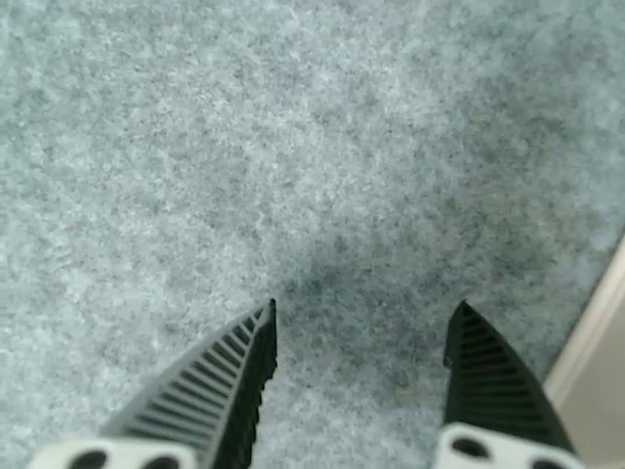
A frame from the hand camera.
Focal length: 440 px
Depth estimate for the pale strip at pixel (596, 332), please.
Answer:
about 14.0 cm
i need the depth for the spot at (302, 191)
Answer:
about 13.7 cm
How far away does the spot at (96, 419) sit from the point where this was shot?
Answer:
about 16.2 cm
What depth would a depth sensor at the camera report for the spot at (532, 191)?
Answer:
about 13.5 cm
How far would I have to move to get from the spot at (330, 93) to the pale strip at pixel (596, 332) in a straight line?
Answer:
about 11.1 cm
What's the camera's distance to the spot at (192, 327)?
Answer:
about 14.9 cm
